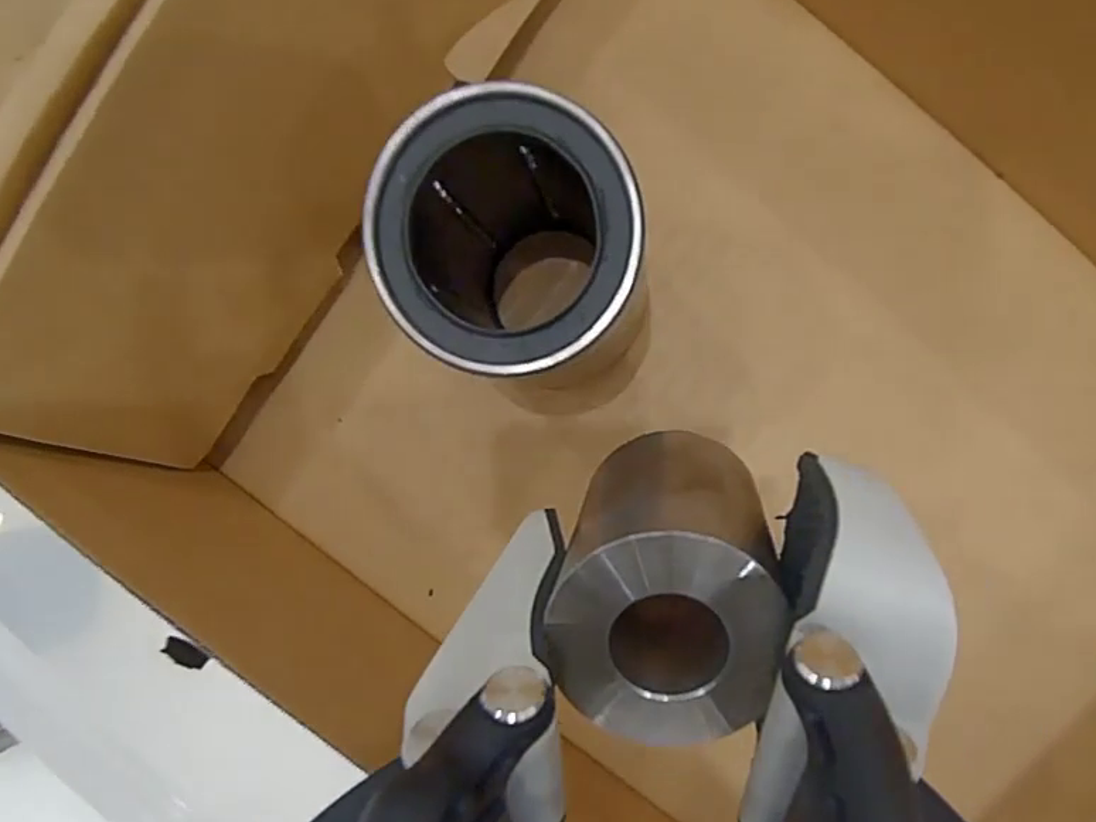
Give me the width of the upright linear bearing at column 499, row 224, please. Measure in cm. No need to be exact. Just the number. 5
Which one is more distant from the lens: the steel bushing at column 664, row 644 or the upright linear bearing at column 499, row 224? upright linear bearing
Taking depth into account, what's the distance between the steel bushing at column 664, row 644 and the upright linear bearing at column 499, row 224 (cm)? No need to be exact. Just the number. 11
